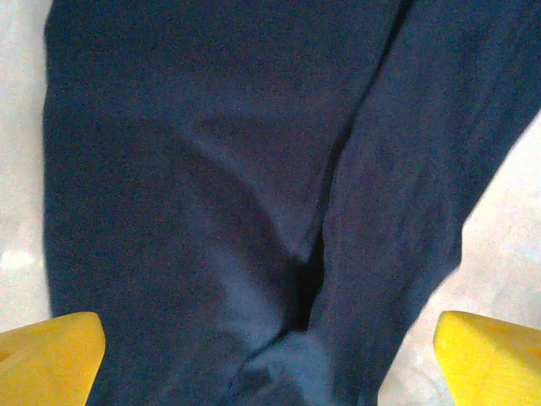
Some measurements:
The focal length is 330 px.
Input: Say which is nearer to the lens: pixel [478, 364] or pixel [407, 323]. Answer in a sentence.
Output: Pixel [478, 364] is in front.
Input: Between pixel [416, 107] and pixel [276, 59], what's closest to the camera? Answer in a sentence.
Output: I'd say pixel [276, 59].
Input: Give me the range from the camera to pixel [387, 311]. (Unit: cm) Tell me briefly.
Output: About 23.8cm.
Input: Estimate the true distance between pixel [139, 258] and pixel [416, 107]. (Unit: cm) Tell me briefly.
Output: Close to 16.2cm.
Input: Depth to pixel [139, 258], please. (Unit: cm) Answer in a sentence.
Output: Its depth is about 14.6cm.
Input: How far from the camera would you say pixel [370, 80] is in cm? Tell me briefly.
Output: Approximately 16.5cm.
